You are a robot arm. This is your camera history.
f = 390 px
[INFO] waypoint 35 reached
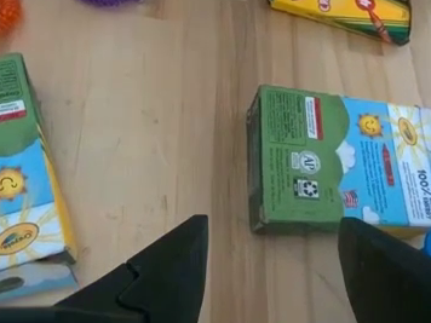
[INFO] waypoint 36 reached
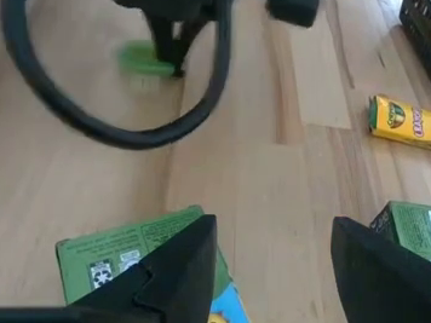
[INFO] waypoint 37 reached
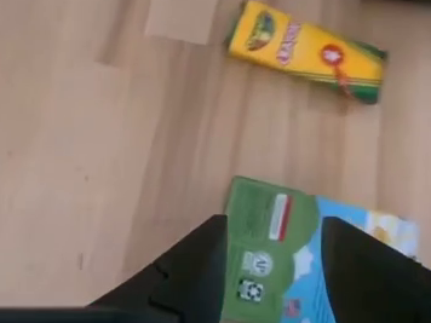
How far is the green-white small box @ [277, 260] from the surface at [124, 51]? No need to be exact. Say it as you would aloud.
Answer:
sixteen centimetres
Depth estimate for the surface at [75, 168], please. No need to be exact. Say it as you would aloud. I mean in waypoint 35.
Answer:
twenty centimetres
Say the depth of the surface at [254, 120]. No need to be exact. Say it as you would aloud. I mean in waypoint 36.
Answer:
thirty centimetres
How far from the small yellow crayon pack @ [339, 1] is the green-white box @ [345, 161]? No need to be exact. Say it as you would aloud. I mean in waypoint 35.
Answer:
thirteen centimetres
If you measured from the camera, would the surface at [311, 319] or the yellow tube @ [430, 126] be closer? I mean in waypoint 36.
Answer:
the surface at [311, 319]
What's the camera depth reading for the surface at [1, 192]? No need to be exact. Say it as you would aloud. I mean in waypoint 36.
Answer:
twenty-three centimetres
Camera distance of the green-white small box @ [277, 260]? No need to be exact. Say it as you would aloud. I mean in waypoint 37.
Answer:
twenty centimetres
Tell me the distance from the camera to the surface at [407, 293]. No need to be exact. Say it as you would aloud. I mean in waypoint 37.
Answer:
six centimetres
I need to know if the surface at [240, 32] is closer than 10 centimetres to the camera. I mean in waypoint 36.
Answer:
nope
